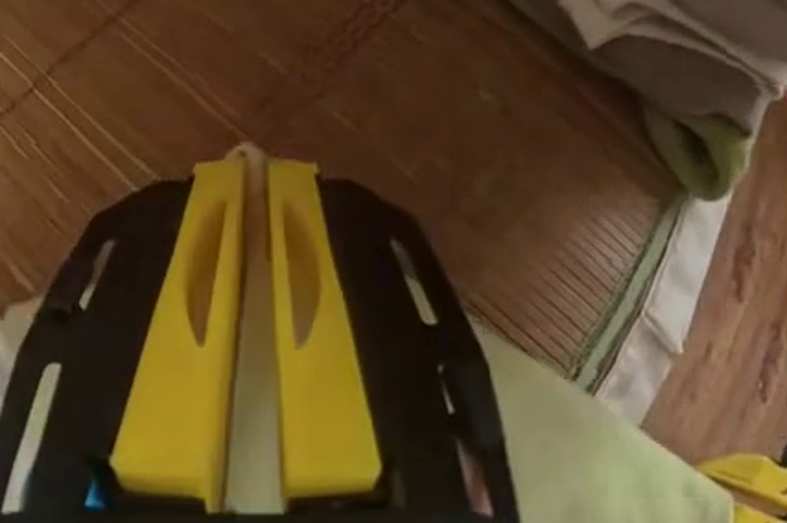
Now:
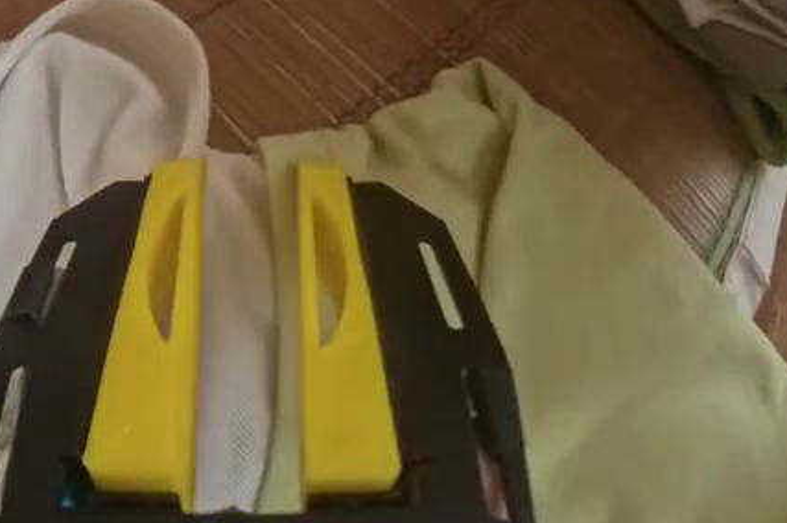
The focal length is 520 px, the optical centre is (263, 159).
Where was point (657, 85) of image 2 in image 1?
[543, 123]
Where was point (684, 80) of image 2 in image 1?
[585, 106]
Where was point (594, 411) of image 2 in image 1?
out of view
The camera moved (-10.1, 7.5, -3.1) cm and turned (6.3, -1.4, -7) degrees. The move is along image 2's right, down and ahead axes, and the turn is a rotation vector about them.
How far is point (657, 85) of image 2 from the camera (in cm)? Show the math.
Match in image 1: (543, 123)
Lens distortion: too large to triangulate
Depth ~ 27.9 cm
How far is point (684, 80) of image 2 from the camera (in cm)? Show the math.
Match in image 1: (585, 106)
Lens distortion: too large to triangulate
Depth ~ 28.4 cm
